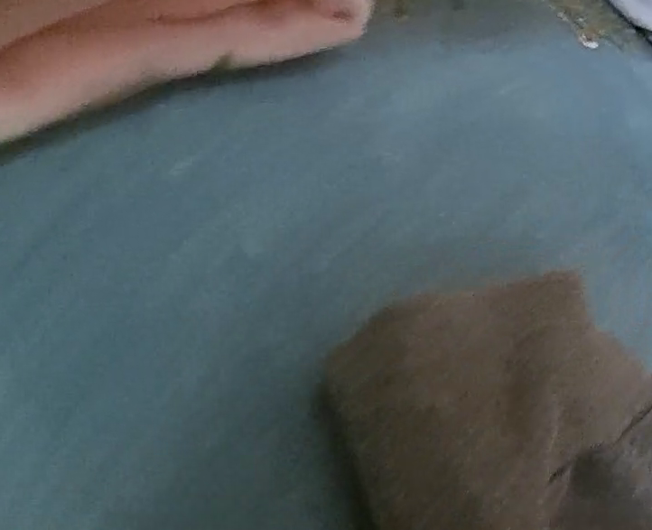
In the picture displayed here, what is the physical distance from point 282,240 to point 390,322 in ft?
0.128

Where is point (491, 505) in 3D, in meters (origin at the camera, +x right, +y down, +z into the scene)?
(0.035, 0.052, 0.109)

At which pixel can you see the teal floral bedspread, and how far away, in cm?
(66, 409), 11.0 cm

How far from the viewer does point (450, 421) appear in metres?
0.120

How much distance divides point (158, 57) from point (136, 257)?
58 mm

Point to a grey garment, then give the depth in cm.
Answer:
(517,463), 11.5 cm

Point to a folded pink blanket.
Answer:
(48,39)

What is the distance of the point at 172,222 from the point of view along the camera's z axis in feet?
0.469

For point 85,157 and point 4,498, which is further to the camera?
point 85,157

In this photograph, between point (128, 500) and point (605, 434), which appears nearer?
point (128, 500)

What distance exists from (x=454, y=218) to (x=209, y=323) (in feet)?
0.297

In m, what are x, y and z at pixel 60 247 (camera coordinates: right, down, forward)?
(-0.066, -0.008, 0.128)

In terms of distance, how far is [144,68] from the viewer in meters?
0.145

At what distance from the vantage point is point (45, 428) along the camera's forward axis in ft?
0.347

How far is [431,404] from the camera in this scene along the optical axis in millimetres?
122

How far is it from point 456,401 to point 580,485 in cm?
4.2

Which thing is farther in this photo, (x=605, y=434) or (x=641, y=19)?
(x=641, y=19)

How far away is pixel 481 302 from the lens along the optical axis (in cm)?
14.2

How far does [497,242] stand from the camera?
18.4cm

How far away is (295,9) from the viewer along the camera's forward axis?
170mm
